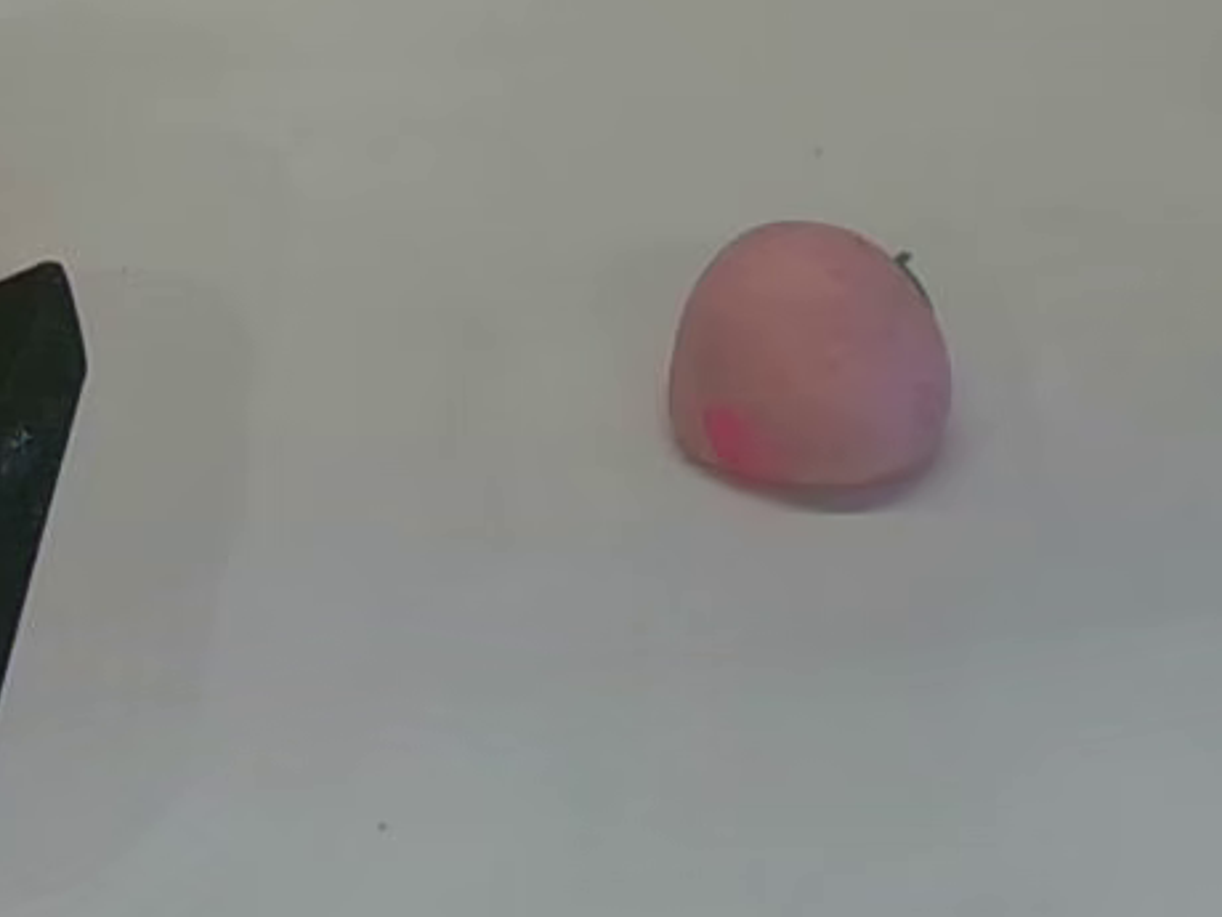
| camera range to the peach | 0.378 m |
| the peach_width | 0.064 m |
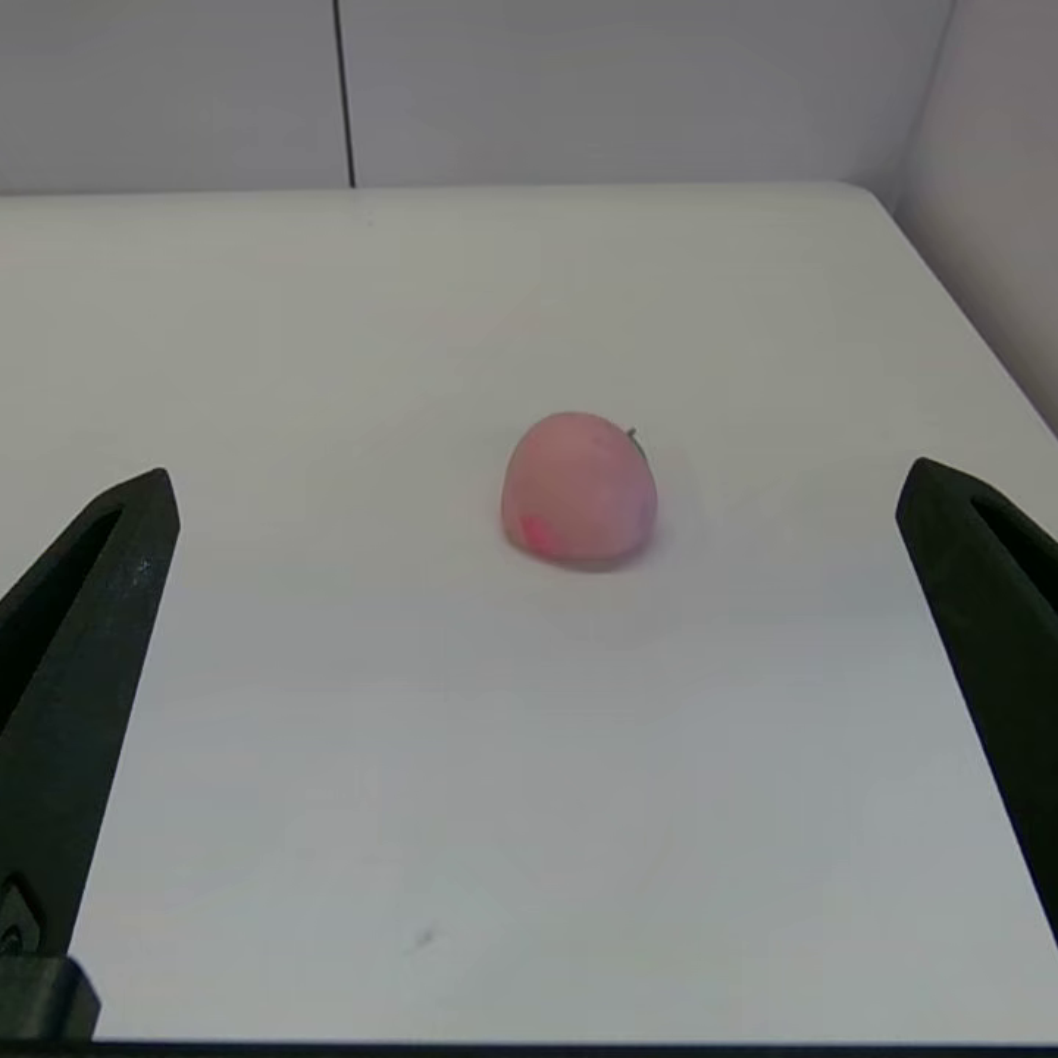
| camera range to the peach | 0.378 m |
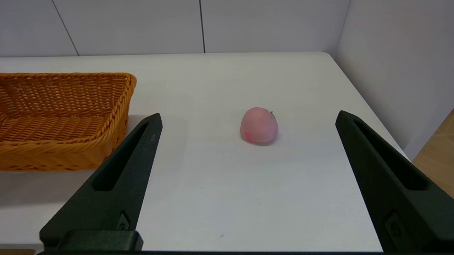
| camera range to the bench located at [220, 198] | 0.324 m |
